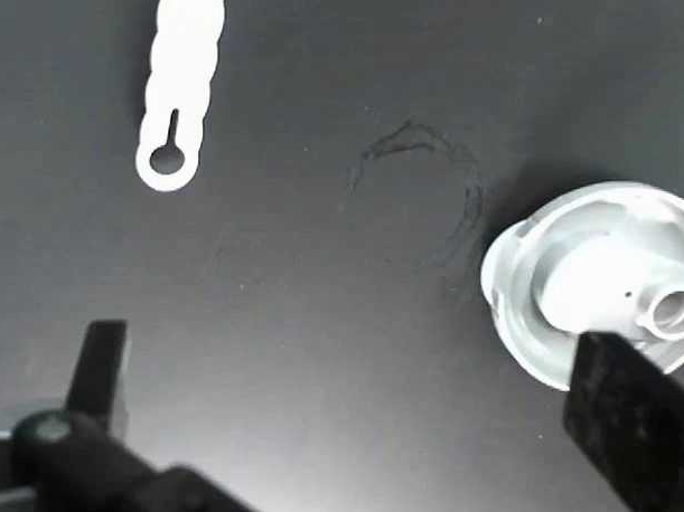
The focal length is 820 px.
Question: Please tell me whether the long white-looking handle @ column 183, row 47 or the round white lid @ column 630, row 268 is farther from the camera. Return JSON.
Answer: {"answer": "round white lid"}

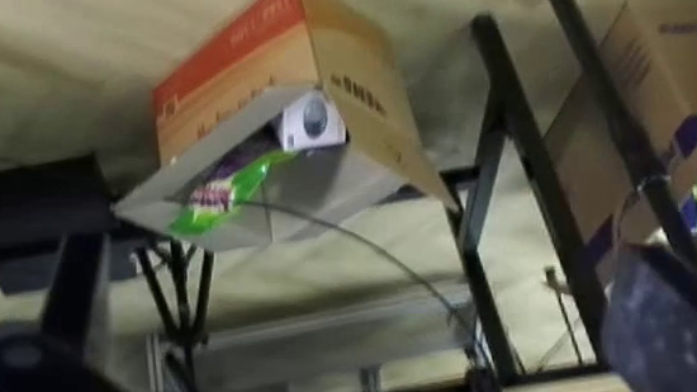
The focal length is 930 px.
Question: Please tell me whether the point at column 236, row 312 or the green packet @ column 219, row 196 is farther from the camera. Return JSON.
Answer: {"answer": "point at column 236, row 312"}

